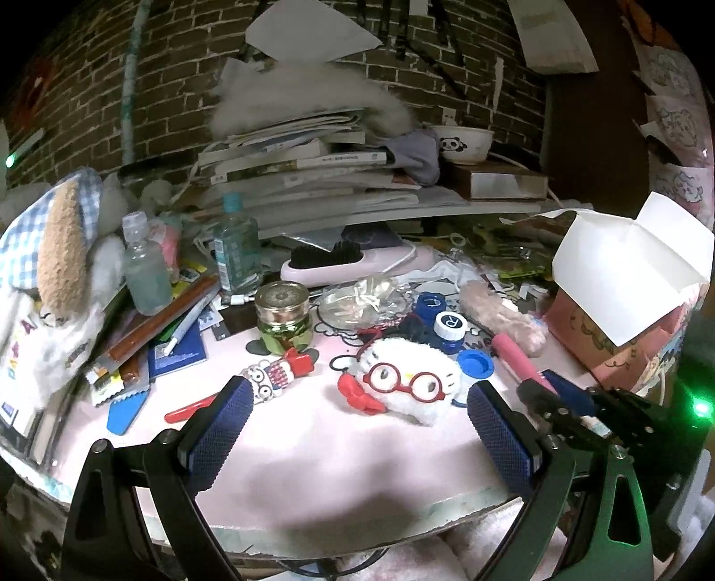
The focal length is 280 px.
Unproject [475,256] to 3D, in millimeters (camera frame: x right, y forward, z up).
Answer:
(183, 393, 74)

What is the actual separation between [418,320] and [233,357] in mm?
161

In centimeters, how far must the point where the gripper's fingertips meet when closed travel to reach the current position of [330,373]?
8.3

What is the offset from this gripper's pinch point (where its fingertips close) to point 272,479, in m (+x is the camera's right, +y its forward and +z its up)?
(-0.050, 0.003, -0.069)

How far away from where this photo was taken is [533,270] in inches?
13.25

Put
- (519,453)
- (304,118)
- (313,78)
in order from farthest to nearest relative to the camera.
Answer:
(313,78) > (304,118) > (519,453)

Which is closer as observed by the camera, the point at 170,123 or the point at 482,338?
the point at 482,338

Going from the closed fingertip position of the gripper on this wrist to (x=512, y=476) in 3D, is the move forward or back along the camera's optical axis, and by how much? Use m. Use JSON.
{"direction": "back", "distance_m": 0.067}

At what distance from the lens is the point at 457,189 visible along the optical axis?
38.3 cm

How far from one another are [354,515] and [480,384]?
0.101m

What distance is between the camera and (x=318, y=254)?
0.299m

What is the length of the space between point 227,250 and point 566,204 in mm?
617

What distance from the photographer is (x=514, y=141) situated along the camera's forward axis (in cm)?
61.5

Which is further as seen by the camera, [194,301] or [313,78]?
[313,78]

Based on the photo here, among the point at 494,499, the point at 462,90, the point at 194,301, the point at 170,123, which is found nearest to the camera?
the point at 494,499

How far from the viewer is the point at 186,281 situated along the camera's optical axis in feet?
0.934

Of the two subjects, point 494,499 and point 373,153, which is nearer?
point 494,499

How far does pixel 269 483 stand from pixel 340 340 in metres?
0.138

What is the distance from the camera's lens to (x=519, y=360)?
19.0 cm

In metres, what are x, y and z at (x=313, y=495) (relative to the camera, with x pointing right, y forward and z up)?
(-0.025, 0.128, -0.109)

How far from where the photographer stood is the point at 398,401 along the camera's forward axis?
16.2 cm

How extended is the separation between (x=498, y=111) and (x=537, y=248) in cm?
58.7

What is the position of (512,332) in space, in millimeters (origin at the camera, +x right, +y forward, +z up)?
(137, 213, -25)

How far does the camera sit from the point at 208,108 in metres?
0.448

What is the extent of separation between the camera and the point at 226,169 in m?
0.337

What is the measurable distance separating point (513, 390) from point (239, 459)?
21.3cm

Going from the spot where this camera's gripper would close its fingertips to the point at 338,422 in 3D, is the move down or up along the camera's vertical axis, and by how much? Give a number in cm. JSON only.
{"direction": "down", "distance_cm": 4.4}
